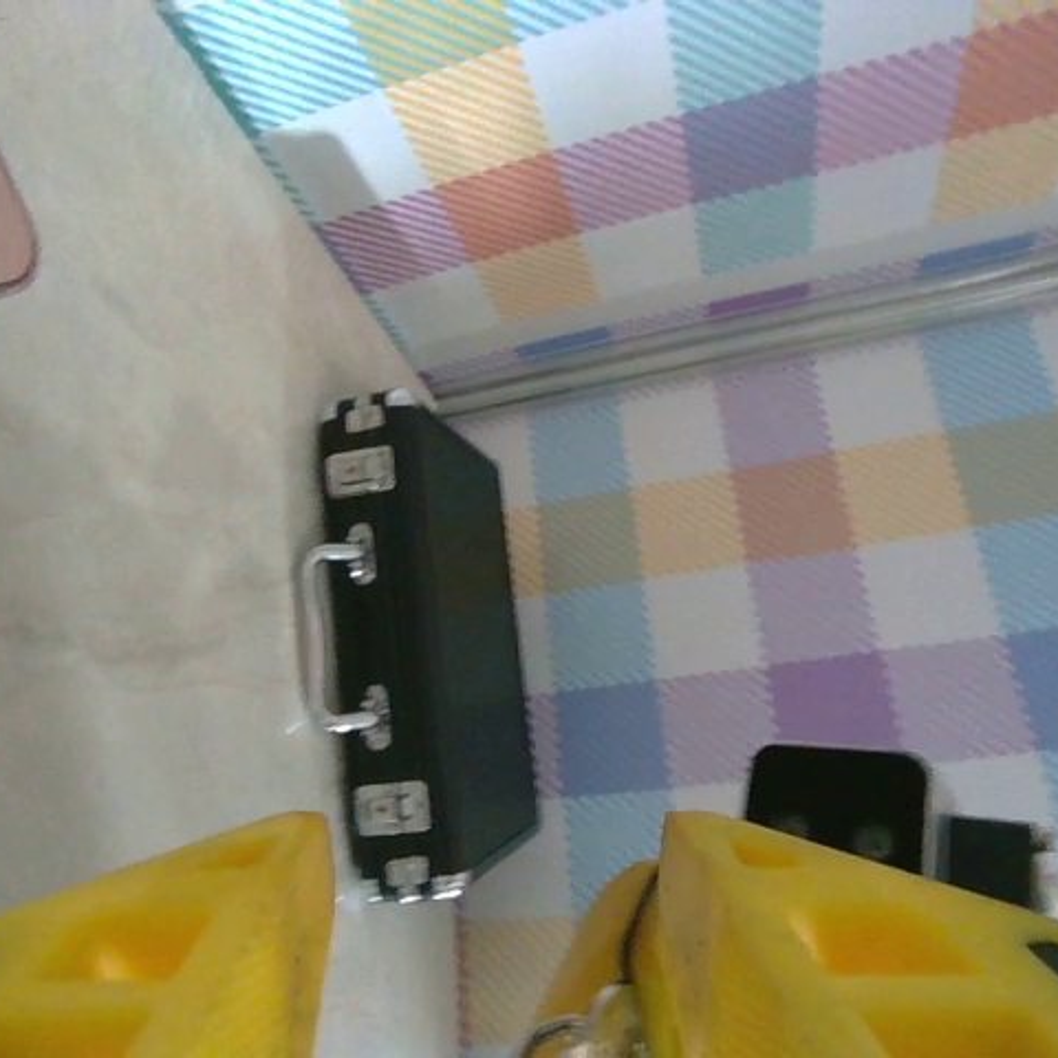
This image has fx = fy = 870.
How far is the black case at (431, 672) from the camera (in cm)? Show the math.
Real size ≈ 28.9 cm
Edges: (409, 396), (449, 897)
Apparent size = √((449 − 409)² + (897 − 396)²) = 503 px
Depth = focal length × real size ÷ apparent size = 870 × 28.9 ÷ 503 = 50.0 cm
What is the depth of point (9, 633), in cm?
28.7
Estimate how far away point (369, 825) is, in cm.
48.2
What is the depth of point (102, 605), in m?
0.33
